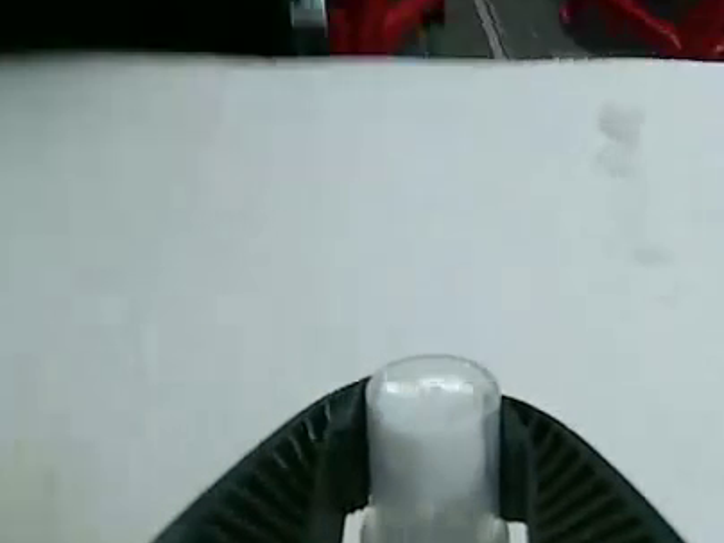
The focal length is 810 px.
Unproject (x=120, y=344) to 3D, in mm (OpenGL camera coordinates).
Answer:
(-99, -31, -349)

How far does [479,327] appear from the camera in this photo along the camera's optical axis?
372mm

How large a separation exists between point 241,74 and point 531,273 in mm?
185

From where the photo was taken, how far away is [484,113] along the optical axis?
45.4cm

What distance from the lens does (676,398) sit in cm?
36.0

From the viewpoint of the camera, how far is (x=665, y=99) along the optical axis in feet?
1.583

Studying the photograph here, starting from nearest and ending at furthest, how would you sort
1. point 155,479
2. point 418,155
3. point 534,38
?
point 155,479, point 418,155, point 534,38

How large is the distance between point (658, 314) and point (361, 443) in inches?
11.55

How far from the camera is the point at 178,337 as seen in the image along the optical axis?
1.159 feet

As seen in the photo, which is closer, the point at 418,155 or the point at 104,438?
the point at 104,438

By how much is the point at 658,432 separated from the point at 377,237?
0.161m

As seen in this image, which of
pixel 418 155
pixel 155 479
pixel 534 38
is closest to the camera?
pixel 155 479

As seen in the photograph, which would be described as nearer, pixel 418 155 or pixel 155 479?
pixel 155 479

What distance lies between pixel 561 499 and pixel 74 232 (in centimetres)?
31.3

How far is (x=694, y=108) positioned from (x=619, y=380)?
0.209 m

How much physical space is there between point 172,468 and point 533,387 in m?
0.155

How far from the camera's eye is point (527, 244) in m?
0.404

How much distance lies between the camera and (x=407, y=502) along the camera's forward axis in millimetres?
130

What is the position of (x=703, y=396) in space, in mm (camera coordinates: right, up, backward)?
(160, -58, -361)

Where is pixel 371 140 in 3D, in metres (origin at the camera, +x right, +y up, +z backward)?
(0.006, 0.068, -0.430)

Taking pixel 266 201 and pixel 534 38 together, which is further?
pixel 534 38

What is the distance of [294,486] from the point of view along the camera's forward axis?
0.113m

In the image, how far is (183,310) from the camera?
0.361 meters
